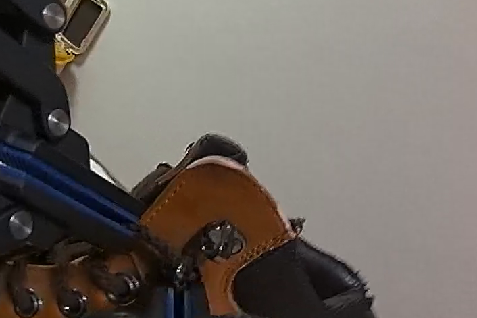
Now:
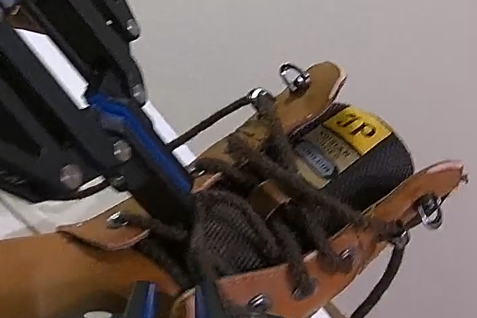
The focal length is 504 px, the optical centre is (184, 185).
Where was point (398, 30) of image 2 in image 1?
[405, 121]
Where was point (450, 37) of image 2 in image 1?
[457, 123]
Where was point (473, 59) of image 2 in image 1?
out of view
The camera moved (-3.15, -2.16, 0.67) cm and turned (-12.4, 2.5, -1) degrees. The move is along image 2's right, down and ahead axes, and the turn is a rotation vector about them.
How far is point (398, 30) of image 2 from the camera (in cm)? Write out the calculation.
Match in image 1: (405, 121)
Lens distortion: too large to triangulate
Depth by eye: about 163.3 cm
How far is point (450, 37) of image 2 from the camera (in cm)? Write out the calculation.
Match in image 1: (457, 123)
Lens distortion: too large to triangulate
Depth by eye: about 154.2 cm
